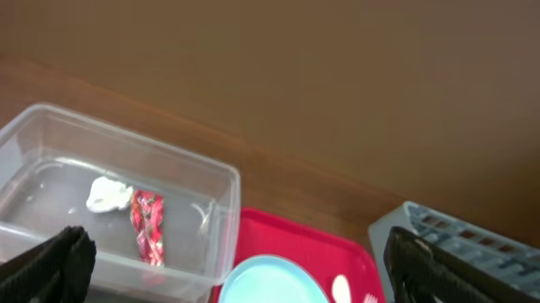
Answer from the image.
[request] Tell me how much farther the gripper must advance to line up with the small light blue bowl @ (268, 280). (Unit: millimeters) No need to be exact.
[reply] 253 mm along the approach axis.
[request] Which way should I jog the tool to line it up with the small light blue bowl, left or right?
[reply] Right, that's it.
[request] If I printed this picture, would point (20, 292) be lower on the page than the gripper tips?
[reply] Yes.
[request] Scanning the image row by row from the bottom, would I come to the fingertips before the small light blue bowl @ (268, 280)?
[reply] No.
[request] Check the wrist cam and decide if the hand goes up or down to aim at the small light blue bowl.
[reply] Shift down.
